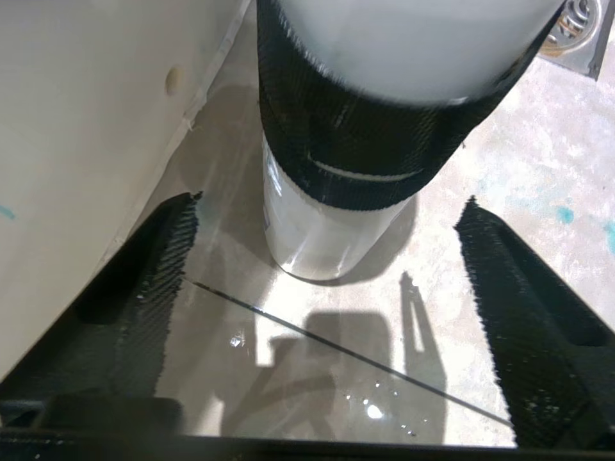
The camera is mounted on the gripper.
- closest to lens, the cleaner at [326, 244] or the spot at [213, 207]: the cleaner at [326, 244]
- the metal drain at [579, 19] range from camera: 32.6 cm
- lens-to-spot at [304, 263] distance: 20.9 cm
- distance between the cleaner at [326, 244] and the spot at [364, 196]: 6.1 cm
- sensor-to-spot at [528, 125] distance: 29.3 cm
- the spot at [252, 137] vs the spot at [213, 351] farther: the spot at [252, 137]
